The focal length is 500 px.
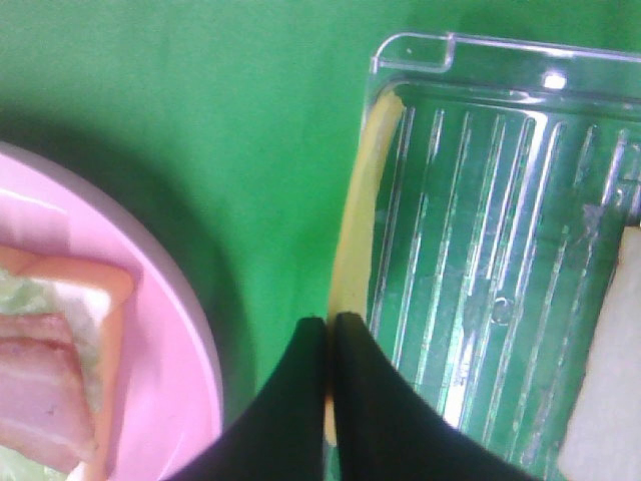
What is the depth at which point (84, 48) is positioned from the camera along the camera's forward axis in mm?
190

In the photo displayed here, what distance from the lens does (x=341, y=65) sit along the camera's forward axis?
0.613ft

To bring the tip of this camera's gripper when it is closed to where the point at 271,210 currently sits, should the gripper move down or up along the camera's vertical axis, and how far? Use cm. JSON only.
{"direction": "up", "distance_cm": 3.6}

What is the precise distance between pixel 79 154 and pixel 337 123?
0.10m

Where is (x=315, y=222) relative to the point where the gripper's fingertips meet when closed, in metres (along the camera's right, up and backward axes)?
(-0.002, 0.031, -0.082)

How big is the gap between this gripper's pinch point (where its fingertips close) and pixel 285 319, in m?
0.10

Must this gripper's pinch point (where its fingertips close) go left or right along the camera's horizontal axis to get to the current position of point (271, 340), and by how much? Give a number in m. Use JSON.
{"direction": "left", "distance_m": 0.021}

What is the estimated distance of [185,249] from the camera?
0.683ft

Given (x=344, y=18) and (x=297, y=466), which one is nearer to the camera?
(x=297, y=466)

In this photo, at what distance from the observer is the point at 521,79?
0.599 ft

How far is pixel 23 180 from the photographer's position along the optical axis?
19.3 centimetres

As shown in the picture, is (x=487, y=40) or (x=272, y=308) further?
(x=272, y=308)

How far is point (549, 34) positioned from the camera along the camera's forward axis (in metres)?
0.18

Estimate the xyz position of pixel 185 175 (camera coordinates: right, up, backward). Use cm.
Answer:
(-5.4, 1.9, -20.1)

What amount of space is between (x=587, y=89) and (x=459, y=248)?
0.242 ft

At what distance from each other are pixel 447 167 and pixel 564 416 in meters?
0.12

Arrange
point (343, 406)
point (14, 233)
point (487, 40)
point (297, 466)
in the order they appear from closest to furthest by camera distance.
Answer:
1. point (297, 466)
2. point (343, 406)
3. point (487, 40)
4. point (14, 233)

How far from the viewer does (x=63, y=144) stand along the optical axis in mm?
200

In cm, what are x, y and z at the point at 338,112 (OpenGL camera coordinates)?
(0.6, 4.2, -19.1)

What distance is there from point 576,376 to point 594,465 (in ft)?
0.12

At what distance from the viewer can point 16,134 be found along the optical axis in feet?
0.66

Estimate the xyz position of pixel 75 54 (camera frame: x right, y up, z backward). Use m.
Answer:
(-0.093, 0.063, -0.191)

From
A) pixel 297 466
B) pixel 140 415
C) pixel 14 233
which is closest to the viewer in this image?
pixel 297 466

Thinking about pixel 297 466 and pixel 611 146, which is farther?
pixel 611 146

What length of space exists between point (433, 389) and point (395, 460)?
163 millimetres

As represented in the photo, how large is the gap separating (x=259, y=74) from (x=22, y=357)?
0.14m

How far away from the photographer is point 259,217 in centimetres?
20.3
